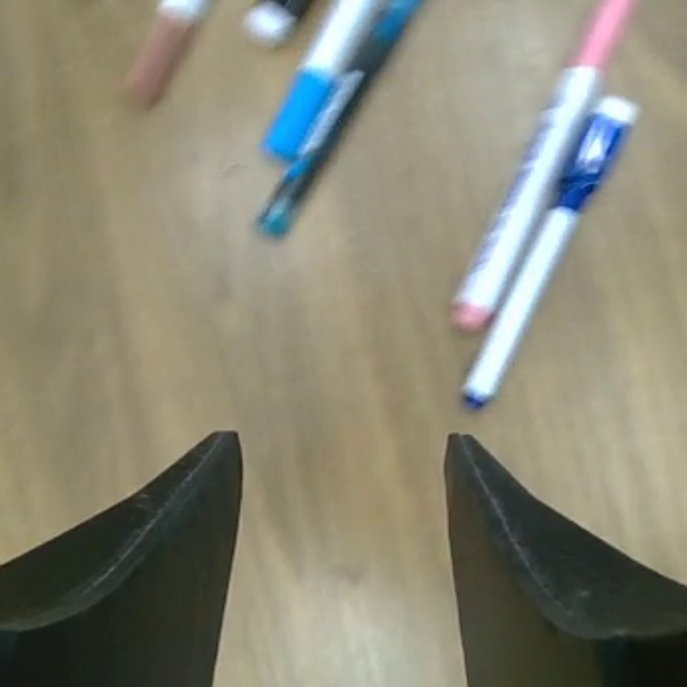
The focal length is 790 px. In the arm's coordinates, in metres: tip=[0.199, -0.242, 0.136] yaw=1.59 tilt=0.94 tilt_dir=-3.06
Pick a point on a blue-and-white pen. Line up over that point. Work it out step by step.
Blue-and-white pen: pixel (545, 255)
Going straight down, the gripper lands at: (385, 430)
Offset right in the image ≈ 0.053 m
Offset up in the image ≈ 0.057 m
Image right, in the arm's axes = (cos(yaw), sin(yaw)) = (cos(1.59), sin(1.59)) = (-0.019, 1.000)
Image up, in the arm's axes = (-sin(yaw), cos(yaw)) = (-1.000, -0.019)
Move = offset right × image right + offset up × image up = 0.053 × (-0.019, 1.000) + 0.057 × (-1.000, -0.019) = (-0.058, 0.052) m
Goal = tip + move = (0.199, -0.242) + (-0.058, 0.052) = (0.141, -0.190) m
Distance to move = √((-0.058)² + 0.052²) = 0.078 m
Lined up before the move (within 0.02 m)? 0.078 ≥ 0.02, so no
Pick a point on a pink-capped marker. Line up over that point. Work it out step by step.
Pink-capped marker: pixel (543, 165)
Going straight down, the gripper lands at: (385, 430)
Offset right in the image ≈ 0.054 m
Offset up in the image ≈ 0.087 m
Image right, in the arm's axes = (cos(yaw), sin(yaw)) = (cos(1.59), sin(1.59)) = (-0.019, 1.000)
Image up, in the arm's axes = (-sin(yaw), cos(yaw)) = (-1.000, -0.019)
Move = offset right × image right + offset up × image up = 0.054 × (-0.019, 1.000) + 0.087 × (-1.000, -0.019) = (-0.088, 0.052) m
Goal = tip + move = (0.199, -0.242) + (-0.088, 0.052) = (0.111, -0.190) m
Distance to move = √((-0.088)² + 0.052²) = 0.102 m
Lined up before the move (within 0.02 m)? 0.102 ≥ 0.02, so no
